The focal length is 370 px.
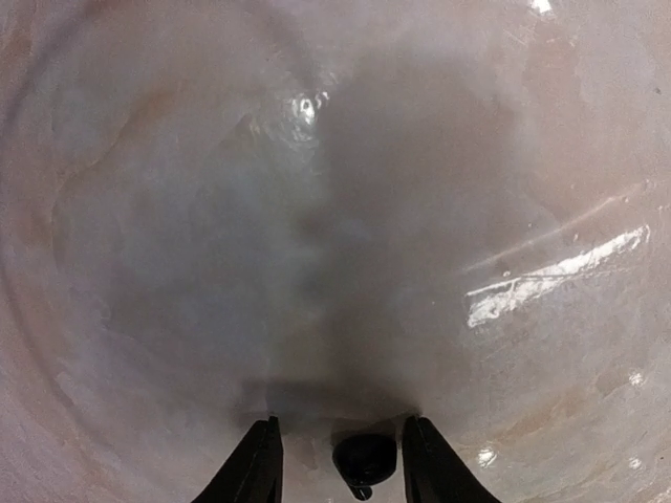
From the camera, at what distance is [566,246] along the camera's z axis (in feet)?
0.248

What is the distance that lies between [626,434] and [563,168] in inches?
4.08

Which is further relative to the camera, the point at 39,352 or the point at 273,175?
the point at 39,352

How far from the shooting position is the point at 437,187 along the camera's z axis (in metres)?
0.074

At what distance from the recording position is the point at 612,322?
0.081 metres

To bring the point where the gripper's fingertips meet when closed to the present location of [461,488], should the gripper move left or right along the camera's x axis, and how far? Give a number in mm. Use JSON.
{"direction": "right", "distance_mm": 23}

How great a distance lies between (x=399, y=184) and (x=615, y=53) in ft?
0.206

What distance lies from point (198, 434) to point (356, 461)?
0.167 feet

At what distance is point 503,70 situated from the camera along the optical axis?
0.065 meters

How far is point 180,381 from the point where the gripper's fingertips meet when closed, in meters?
0.048

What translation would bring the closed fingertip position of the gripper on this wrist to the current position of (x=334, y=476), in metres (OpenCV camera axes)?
(-0.002, 0.021, 0.010)

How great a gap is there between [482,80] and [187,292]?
0.083 meters

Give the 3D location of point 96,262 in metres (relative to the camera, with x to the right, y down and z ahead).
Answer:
(-0.065, 0.003, 0.087)

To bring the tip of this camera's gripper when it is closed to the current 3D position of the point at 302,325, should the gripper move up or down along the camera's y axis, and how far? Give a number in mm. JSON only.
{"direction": "up", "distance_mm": 33}

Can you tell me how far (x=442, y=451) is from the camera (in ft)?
0.237

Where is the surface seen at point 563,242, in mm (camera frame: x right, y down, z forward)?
(53, -2, 75)

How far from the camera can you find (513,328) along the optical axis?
8.3 cm

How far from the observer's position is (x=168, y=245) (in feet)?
0.273

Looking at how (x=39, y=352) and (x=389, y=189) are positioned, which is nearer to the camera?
(x=389, y=189)

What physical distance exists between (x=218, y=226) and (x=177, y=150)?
0.020 metres

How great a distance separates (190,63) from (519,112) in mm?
71

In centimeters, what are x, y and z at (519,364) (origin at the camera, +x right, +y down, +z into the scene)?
(4.8, 2.9, 8.6)

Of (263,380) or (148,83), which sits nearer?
(148,83)

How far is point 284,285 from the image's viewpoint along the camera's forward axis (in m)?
0.084

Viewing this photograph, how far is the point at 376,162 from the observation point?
0.074 m
